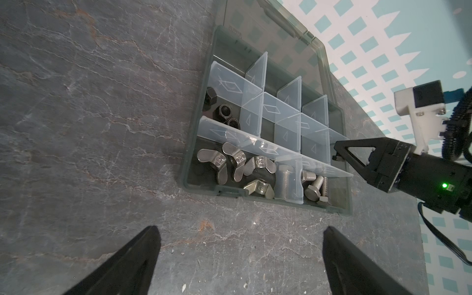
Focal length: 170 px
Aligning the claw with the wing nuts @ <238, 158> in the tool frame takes 2 mm to the right and 30 mm down.
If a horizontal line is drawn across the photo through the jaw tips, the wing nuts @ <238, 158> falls above it.
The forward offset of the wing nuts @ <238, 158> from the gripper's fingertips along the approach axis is 129 mm.
